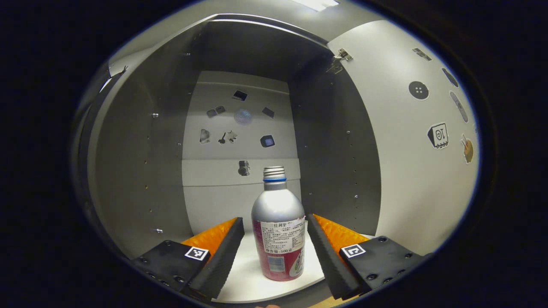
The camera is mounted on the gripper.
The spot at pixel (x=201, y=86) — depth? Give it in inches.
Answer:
Around 14.4in
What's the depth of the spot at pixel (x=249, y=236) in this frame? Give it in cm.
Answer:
Around 32.8cm
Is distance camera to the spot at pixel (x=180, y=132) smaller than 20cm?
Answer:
No
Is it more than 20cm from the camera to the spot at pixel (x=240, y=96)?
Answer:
Yes
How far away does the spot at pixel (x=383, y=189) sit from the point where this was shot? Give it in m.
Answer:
Around 0.190m
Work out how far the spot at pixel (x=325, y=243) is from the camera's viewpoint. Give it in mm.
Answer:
Around 83mm
